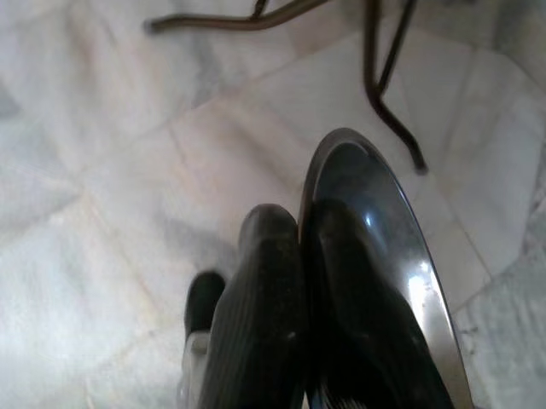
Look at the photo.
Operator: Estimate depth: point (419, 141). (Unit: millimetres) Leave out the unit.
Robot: 801
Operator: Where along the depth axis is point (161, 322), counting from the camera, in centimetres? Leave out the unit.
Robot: 61.7
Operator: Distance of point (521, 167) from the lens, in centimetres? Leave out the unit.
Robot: 84.4
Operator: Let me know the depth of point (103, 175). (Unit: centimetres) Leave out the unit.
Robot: 61.9
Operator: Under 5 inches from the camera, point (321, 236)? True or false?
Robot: True.
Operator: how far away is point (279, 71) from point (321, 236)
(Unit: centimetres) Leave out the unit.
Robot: 69.9
